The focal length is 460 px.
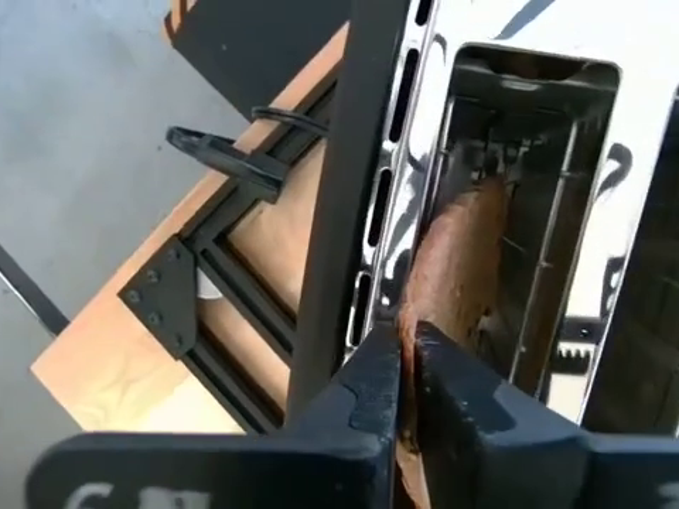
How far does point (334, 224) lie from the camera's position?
4.55 inches

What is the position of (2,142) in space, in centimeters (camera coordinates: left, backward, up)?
(98.3, -136.5, 32.8)

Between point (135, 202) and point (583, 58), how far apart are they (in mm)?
1359

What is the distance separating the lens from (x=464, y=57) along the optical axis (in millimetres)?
107

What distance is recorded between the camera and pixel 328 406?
0.065 meters

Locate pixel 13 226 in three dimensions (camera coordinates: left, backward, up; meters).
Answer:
(0.980, -1.405, 0.083)

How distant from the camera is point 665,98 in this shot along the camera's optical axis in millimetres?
94

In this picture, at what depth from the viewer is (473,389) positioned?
0.230 feet

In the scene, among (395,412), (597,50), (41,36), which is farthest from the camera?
(41,36)

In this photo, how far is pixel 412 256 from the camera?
110 millimetres

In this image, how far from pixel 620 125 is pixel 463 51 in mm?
38

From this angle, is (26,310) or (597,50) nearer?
(597,50)

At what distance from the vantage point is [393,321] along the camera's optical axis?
0.360 feet

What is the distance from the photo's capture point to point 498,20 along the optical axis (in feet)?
0.322

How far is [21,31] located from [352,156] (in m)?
1.597

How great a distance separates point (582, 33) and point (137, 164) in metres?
1.350

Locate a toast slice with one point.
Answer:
(457, 269)
